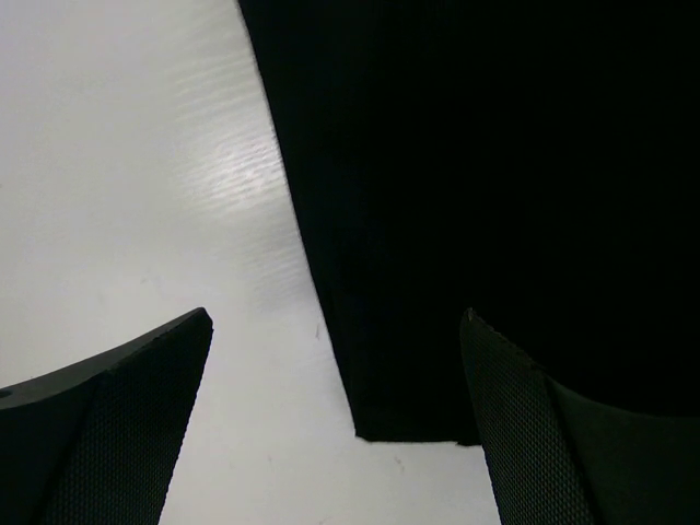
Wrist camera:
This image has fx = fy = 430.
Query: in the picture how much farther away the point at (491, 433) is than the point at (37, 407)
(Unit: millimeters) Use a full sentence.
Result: The depth gap between the point at (37, 407) and the farther point at (491, 433) is 45 millimeters.
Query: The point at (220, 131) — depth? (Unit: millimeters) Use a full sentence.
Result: Looking through the camera, the point at (220, 131) is about 209 millimeters away.
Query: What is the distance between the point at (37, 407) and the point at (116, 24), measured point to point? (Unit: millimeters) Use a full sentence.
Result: A string stretched from the point at (37, 407) to the point at (116, 24) would measure 196 millimeters.
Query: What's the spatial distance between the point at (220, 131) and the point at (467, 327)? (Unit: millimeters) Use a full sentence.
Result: A string stretched from the point at (220, 131) to the point at (467, 327) would measure 151 millimeters.
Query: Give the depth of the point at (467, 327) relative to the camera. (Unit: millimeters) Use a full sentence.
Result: From where the picture was taken, the point at (467, 327) is about 135 millimeters away.
